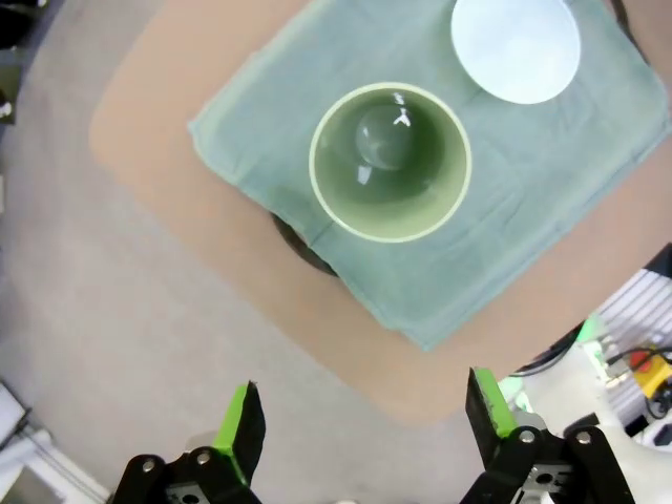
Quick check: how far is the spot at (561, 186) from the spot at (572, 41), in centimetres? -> About 14.5 centimetres.
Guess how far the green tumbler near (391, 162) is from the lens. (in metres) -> Somewhere near 0.334 metres.
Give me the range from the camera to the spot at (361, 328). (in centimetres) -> Roughly 43.1 centimetres from the viewpoint.
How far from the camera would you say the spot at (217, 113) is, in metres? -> 0.331 metres.
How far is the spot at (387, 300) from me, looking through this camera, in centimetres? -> Approximately 40.1 centimetres.
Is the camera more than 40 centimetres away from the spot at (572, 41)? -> No
